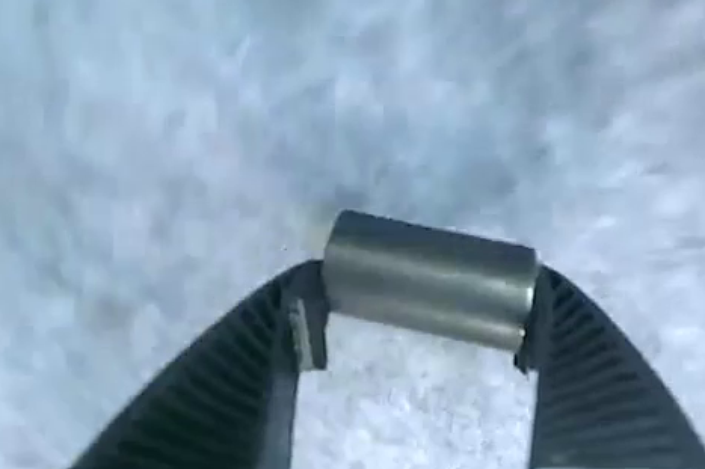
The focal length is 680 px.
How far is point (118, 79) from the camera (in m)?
0.122
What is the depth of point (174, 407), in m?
0.087
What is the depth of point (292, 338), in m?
0.108
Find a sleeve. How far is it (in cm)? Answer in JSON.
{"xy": [429, 279], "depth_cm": 11.4}
